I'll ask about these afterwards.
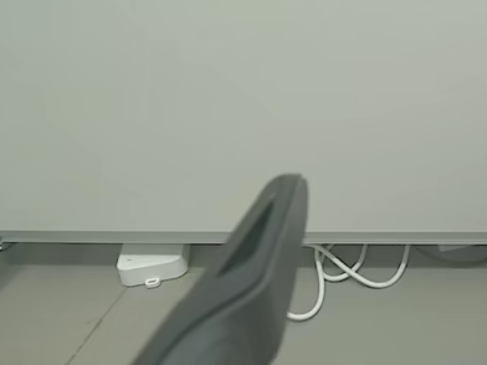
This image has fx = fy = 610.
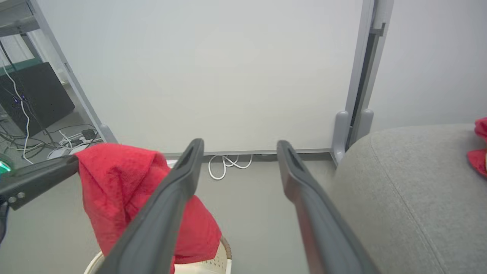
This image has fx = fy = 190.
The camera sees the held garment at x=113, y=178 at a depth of 6.9 in.
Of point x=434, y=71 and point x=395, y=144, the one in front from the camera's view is point x=395, y=144.
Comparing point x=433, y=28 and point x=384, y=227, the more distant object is point x=433, y=28.
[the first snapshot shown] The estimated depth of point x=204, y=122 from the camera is 31.6 in.
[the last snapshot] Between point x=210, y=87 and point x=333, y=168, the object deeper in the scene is point x=333, y=168.
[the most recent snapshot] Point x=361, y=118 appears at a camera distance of 25.0 in.
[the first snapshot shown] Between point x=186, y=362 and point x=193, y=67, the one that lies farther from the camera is point x=193, y=67.
